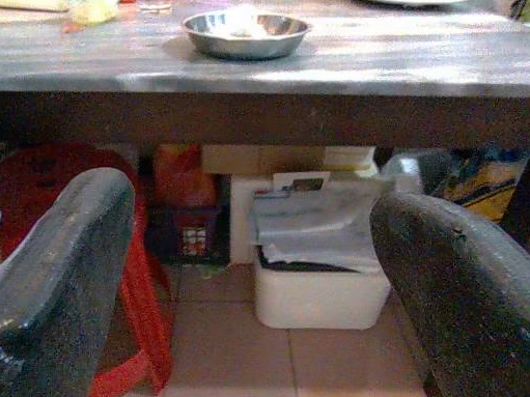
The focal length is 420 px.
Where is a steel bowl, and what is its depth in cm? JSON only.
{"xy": [249, 43], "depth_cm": 46.9}
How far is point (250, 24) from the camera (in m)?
0.579
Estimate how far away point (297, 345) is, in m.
1.006
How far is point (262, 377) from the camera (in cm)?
93.5
